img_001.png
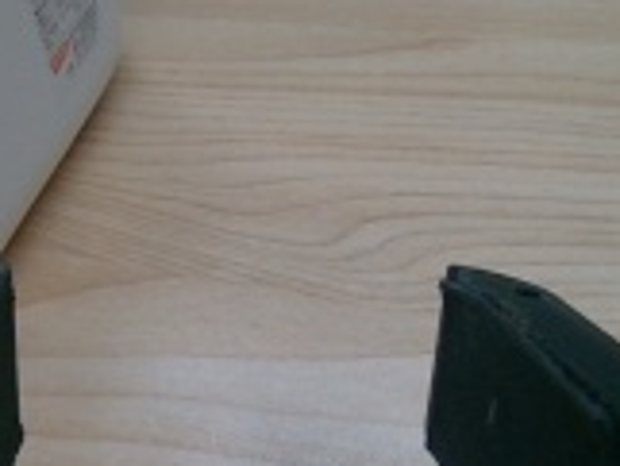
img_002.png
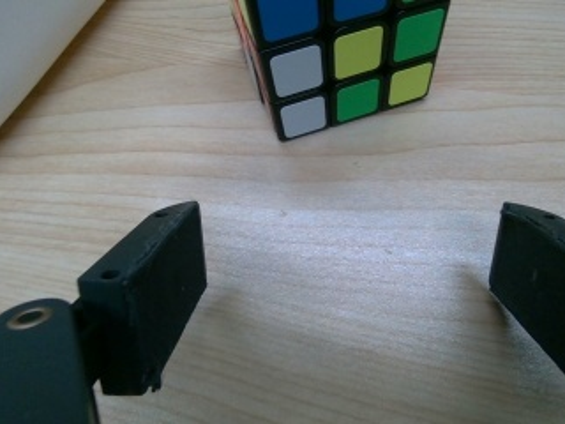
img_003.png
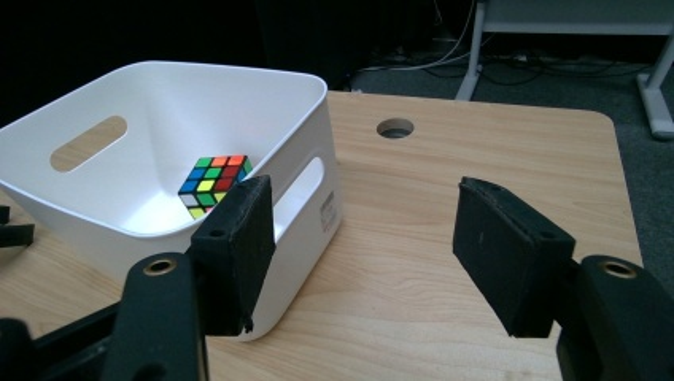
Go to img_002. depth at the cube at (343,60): 4.2 inches.
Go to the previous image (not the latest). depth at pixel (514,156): 4.7 inches.
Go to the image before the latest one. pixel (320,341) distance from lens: 3.9 inches.
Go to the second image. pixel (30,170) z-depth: 5.5 inches.
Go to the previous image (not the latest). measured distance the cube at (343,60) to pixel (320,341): 3.1 inches.
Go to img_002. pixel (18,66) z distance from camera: 5.6 inches.
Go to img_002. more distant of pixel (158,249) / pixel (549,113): Pixel (549,113).
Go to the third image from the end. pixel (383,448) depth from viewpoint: 6.6 inches.
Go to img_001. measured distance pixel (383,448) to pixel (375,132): 3.6 inches.
